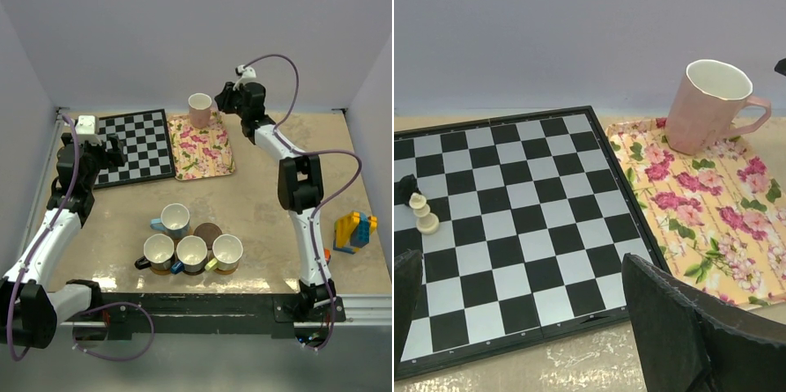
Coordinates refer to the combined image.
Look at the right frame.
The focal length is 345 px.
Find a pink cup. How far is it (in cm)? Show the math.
Location: (702, 113)
Edge pixels: (694, 61), (724, 137)
Span in the image = sqrt((724 - 694)^2 + (137 - 61)^2) = 82 px
True span ≈ 11.0 cm
Depth = focal length * true span / span in the image = 345 * 11.0 / 82 = 46.3 cm
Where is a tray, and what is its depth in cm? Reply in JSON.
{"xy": [711, 221], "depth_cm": 44.5}
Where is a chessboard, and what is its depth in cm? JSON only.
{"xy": [508, 228], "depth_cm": 40.4}
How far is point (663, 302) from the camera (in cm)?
10.1
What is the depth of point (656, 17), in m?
0.458
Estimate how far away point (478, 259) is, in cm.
38.0
